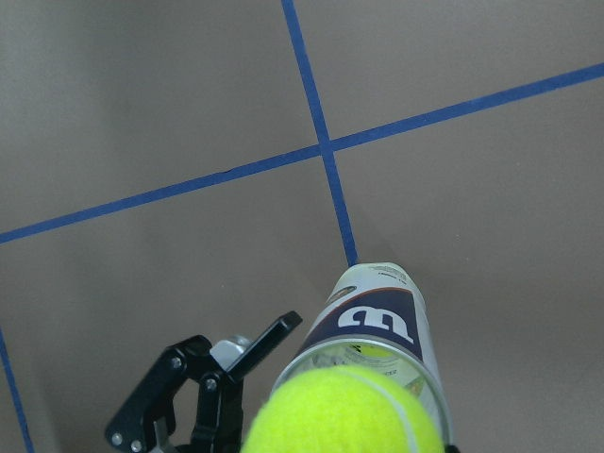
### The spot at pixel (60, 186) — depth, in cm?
44.1cm

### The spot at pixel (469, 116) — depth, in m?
0.348m

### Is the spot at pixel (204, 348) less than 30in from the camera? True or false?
True

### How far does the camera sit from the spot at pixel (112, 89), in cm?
41.7cm

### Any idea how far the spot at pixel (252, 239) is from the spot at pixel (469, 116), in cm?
21.2cm

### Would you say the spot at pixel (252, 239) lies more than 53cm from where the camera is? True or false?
False

